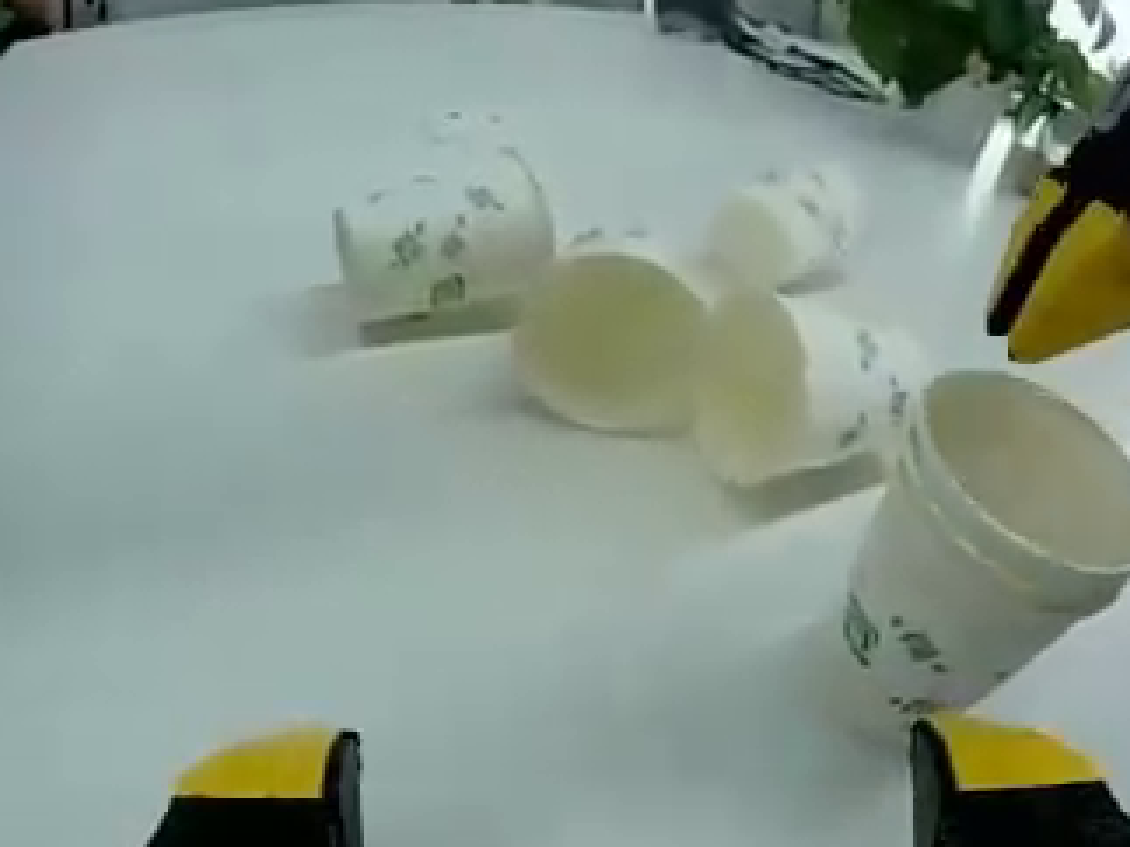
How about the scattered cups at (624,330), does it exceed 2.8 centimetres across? yes
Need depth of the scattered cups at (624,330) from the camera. Somewhere near 27.5 centimetres.
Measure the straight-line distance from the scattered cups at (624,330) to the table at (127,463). approx 19.6 centimetres
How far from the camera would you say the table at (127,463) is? Depth: 22.7 centimetres.
